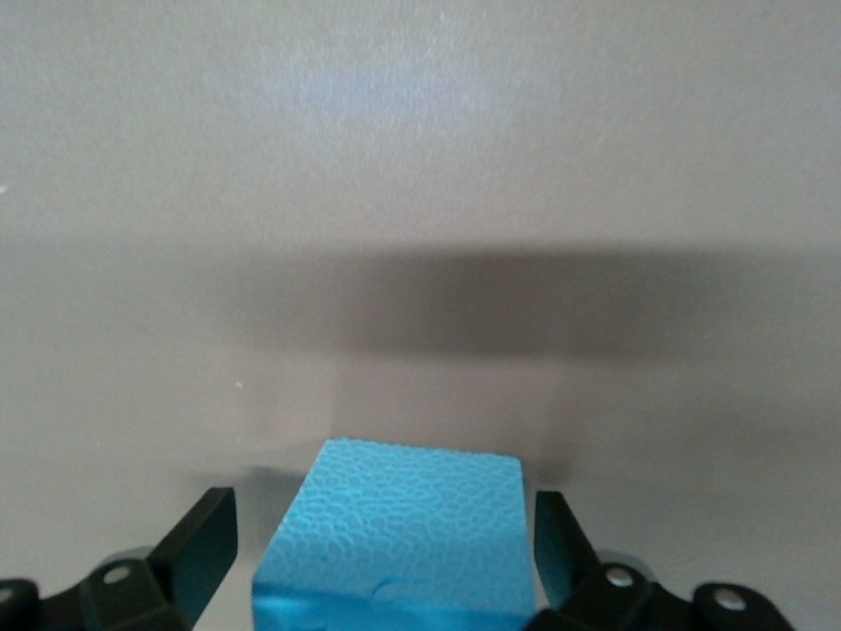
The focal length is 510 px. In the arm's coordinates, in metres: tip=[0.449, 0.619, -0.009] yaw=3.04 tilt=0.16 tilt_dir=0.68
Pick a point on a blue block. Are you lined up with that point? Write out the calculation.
Blue block: at (401, 534)
Spot straight below the gripper: (390, 501)
Offset right in the image: about 0.010 m
Offset up in the image: about 0.016 m, ignoring height (the point only appears below the landing spot because of the viewpoint)
Image right, in the arm's axes = (cos(yaw), sin(yaw)) = (cos(3.04), sin(3.04)) = (-0.995, 0.101)
Image up, in the arm's axes = (-sin(yaw), cos(yaw)) = (-0.101, -0.995)
Move = offset right * image right + offset up * image up = 0.010 * (-0.995, 0.101) + 0.016 * (-0.101, -0.995) = (-0.012, -0.015) m
New position = tip + move = (0.449, 0.619) + (-0.012, -0.015) = (0.437, 0.604) m
Length of the move = sqrt((-0.012)^2 + (-0.015)^2) = 0.019 m
Lined up (within 0.02 m)? 0.019 < 0.02, so yes
